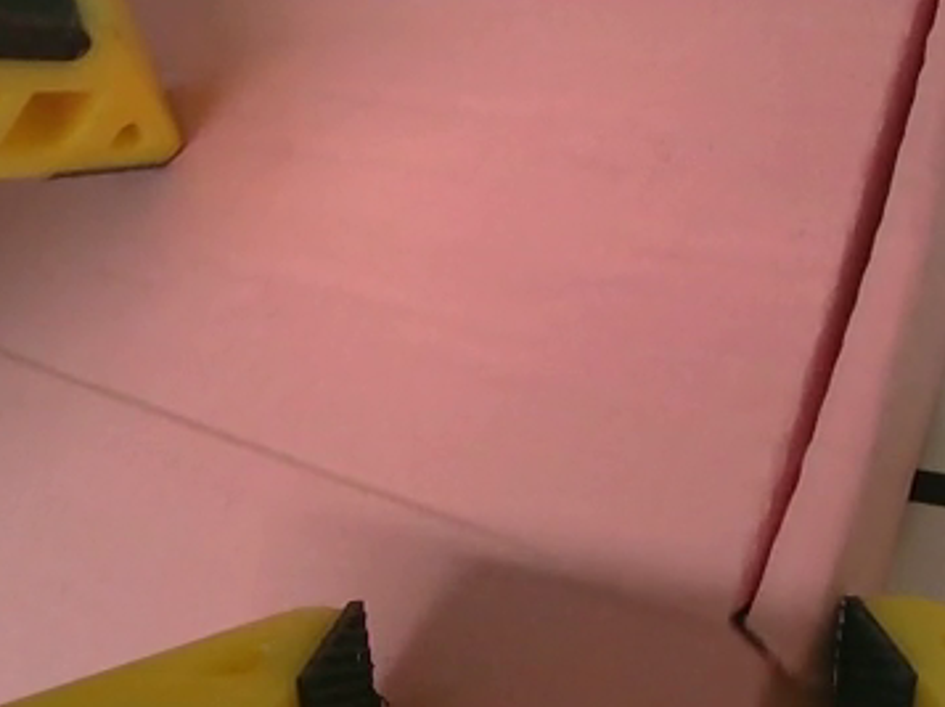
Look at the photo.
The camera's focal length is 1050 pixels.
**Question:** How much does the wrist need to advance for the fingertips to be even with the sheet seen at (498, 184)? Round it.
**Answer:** ~4 centimetres

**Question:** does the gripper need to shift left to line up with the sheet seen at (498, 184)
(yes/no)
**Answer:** Yes

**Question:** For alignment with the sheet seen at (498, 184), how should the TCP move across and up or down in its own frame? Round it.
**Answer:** Left by 1 centimetre and up by 3 centimetres

